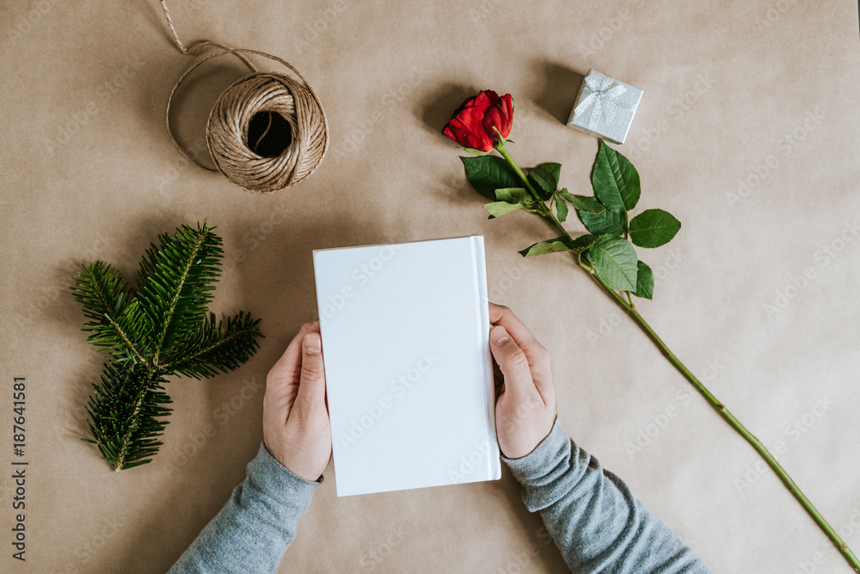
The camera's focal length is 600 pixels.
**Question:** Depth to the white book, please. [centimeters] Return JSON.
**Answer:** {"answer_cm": 46.5}

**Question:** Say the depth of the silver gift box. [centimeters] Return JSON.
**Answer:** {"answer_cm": 58.1}

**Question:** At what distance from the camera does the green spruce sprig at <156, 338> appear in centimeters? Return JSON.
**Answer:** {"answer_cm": 52.8}

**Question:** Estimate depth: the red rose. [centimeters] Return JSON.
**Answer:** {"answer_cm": 54.4}

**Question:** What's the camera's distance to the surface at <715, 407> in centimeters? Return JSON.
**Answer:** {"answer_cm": 59.5}

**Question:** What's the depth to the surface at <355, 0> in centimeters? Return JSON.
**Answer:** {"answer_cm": 58.5}

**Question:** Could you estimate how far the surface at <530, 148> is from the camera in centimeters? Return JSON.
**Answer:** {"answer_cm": 59.3}

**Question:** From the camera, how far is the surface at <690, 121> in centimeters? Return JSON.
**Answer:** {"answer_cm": 60.1}

